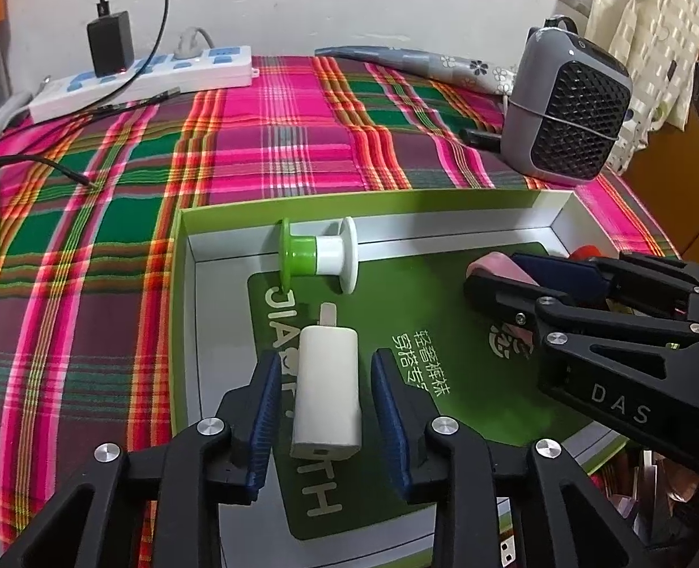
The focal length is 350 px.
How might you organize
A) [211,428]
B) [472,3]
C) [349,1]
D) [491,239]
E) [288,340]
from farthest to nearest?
[472,3]
[349,1]
[491,239]
[288,340]
[211,428]

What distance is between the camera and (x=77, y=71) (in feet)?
1.095

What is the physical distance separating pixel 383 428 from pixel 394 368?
0.020 m

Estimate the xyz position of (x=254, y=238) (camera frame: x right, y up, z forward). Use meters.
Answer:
(-0.044, 0.021, 0.156)

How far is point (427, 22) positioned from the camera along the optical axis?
0.459m

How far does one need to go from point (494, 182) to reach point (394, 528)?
24.0 centimetres

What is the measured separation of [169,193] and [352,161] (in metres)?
0.122

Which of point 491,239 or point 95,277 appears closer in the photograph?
point 95,277

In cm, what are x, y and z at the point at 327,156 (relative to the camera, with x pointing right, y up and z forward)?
(-1.4, 8.7, 22.5)

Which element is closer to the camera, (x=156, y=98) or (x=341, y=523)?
(x=341, y=523)

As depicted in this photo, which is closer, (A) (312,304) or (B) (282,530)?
(B) (282,530)

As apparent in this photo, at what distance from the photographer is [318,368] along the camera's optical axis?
4.07 inches

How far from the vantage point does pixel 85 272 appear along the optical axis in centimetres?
14.3

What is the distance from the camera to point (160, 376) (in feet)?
0.405

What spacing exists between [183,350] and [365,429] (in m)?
0.073

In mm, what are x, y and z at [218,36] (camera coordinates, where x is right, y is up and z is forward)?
(-185, 363, 391)

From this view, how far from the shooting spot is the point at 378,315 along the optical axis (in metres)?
0.156

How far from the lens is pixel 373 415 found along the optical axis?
128mm

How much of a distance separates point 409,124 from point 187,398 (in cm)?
26.8

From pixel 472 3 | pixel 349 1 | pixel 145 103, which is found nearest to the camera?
pixel 145 103

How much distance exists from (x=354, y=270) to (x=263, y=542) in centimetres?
10.8

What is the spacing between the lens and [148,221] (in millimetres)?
169

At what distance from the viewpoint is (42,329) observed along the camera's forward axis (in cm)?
12.1
